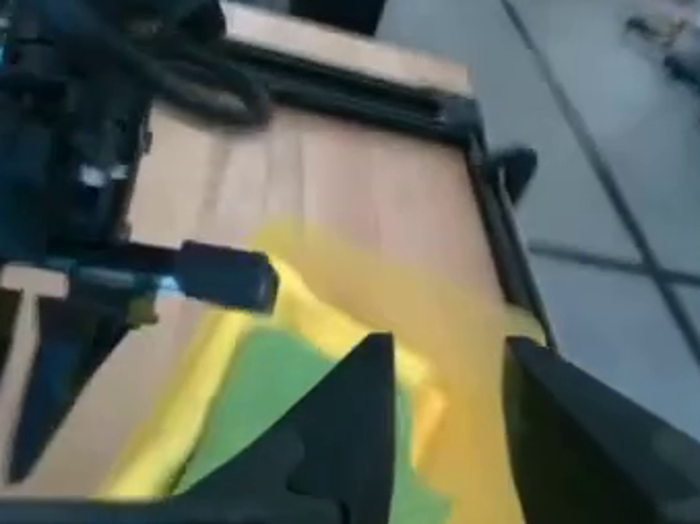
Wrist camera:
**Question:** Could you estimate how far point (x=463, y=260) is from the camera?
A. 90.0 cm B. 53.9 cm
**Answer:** B

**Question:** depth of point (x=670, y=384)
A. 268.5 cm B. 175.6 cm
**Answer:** B

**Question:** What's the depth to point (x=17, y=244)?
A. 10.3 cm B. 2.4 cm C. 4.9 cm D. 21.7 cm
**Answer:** D

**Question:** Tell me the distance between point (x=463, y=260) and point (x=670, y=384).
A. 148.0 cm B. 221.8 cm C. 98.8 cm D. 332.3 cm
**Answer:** A

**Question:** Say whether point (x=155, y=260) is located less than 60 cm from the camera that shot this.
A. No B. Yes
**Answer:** B

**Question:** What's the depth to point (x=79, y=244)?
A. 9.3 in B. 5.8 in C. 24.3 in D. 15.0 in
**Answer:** A

